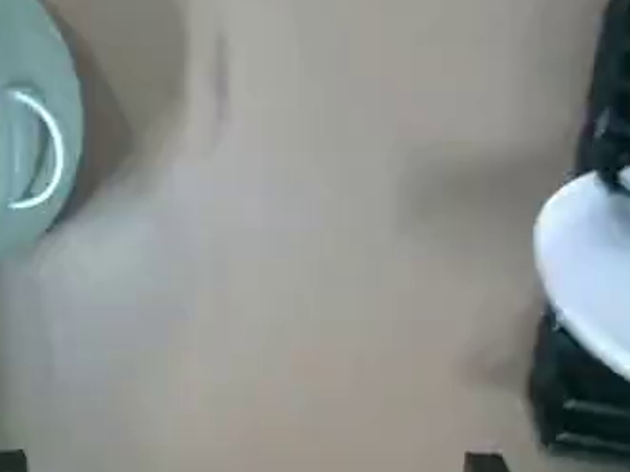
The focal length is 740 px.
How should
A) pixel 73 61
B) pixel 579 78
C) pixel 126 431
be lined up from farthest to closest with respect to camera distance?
pixel 126 431, pixel 73 61, pixel 579 78

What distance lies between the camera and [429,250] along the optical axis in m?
0.539

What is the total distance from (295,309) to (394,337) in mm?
78

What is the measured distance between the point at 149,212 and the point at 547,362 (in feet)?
1.011

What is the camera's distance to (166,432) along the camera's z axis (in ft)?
2.012

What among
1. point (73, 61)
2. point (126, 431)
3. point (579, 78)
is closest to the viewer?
point (579, 78)

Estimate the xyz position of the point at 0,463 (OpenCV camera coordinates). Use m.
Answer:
(-0.056, 0.040, 0.131)

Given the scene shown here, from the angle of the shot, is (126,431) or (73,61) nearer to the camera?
(73,61)

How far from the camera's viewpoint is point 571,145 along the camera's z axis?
504mm

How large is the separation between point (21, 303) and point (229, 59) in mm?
266

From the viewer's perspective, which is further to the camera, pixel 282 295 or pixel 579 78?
pixel 282 295

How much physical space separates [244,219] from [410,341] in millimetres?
154

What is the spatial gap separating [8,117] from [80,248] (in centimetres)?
17.5

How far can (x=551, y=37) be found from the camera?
0.487m

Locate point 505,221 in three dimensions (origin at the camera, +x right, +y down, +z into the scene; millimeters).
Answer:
(134, -11, 525)

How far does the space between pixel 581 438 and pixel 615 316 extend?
0.107 m

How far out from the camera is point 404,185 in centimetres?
52.8

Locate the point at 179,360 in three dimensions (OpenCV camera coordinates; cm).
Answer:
(-10.8, 9.9, 59.2)

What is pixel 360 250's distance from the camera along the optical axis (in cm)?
54.6

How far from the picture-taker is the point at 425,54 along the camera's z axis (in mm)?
501

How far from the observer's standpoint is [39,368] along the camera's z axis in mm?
612

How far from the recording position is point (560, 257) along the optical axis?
43.6 cm
